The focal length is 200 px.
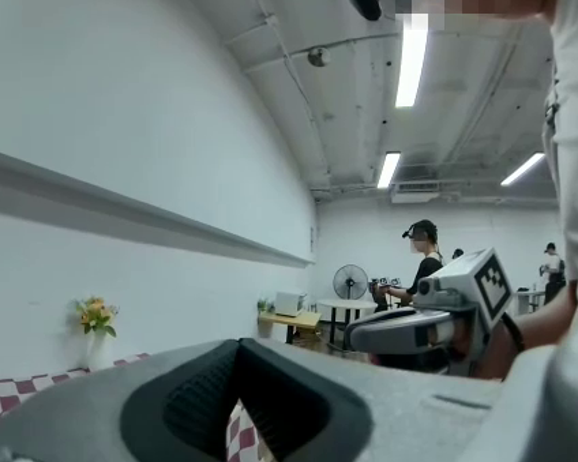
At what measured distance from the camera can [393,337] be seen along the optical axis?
0.177 m

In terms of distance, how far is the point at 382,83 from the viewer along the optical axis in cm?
200.4

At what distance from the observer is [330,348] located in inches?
127.84

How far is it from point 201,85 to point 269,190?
1226 mm

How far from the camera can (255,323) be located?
206.5 cm

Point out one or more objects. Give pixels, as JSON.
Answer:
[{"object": "cloth", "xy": [8, 394]}]

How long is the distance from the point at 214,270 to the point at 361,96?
8.759 feet

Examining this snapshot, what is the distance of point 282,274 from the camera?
2.979 m

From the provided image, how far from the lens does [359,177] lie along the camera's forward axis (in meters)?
4.454

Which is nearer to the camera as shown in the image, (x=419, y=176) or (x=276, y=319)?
(x=276, y=319)

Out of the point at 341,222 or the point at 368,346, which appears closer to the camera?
the point at 368,346

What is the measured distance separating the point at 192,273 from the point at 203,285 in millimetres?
149

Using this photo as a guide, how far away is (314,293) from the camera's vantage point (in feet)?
15.657

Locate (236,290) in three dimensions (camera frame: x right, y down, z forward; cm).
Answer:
(-44.7, 52.9, 171.1)

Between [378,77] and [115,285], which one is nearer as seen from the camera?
[115,285]

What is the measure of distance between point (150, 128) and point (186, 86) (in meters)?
0.440

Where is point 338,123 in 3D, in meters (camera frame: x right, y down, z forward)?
(0.763, -1.551, 2.882)

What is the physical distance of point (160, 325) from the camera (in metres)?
0.894
